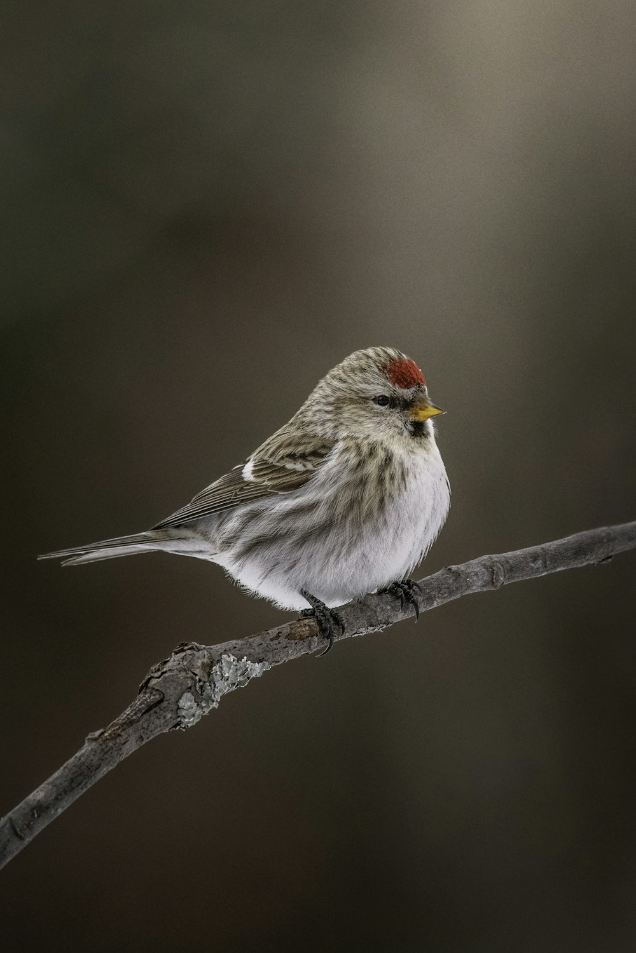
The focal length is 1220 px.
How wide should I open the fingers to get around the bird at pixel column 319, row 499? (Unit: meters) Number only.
0.064
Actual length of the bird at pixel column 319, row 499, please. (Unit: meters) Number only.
0.113
